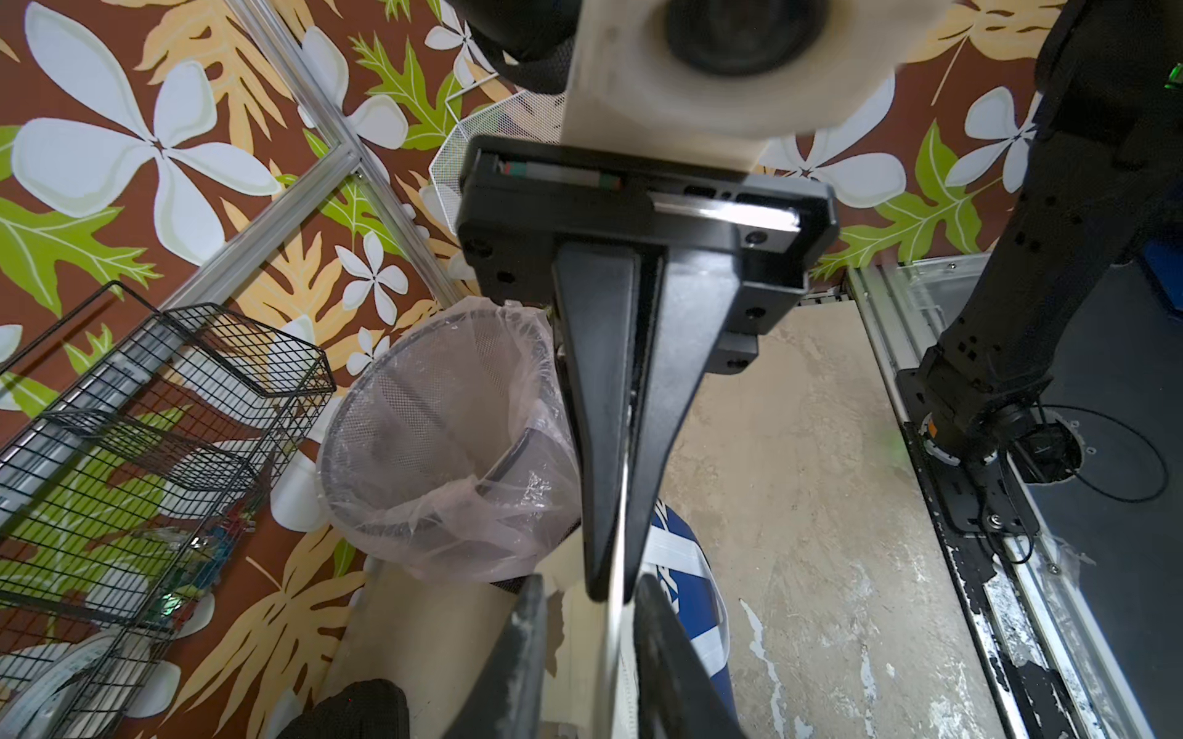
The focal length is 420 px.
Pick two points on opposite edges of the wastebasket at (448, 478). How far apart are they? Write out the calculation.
True size ≈ 25.7 cm
Endpoints: (418, 326), (468, 579)
Size in pixels = √((468 − 418)² + (579 − 326)²) = 258 px
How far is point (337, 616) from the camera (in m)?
0.591
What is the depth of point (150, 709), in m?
0.402
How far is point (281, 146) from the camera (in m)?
0.566
